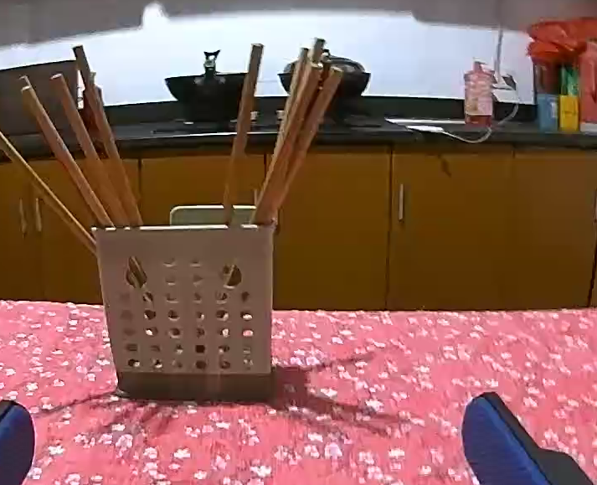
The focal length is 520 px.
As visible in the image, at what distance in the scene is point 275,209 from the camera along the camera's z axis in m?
0.355

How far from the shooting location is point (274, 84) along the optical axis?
1983mm

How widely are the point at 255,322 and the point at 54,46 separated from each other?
2005mm

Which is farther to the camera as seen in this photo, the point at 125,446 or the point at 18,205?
the point at 18,205

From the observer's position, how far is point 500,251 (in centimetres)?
161.5

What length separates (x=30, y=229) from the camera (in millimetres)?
1513

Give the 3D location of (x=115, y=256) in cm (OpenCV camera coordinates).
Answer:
(-13.1, 1.0, 35.5)

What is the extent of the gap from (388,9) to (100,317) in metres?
1.830

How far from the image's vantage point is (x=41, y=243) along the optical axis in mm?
1526

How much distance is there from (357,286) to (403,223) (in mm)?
244

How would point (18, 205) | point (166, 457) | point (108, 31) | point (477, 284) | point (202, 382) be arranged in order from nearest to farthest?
point (166, 457) < point (202, 382) < point (18, 205) < point (477, 284) < point (108, 31)

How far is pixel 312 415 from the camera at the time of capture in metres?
0.373

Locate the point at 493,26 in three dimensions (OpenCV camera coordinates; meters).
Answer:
(0.846, -0.913, 1.959)

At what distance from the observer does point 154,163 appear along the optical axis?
148.3cm

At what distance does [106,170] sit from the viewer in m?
0.348

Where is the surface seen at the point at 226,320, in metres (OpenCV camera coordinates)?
(-0.053, 0.057, 0.377)

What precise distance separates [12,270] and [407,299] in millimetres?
1313

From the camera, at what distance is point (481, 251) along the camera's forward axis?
1.611m

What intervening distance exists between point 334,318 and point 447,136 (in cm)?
112.0

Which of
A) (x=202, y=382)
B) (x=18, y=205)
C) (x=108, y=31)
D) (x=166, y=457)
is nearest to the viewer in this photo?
(x=166, y=457)

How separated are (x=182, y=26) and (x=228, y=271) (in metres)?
1.822

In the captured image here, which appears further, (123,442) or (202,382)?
(202,382)

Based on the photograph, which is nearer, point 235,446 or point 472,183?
point 235,446
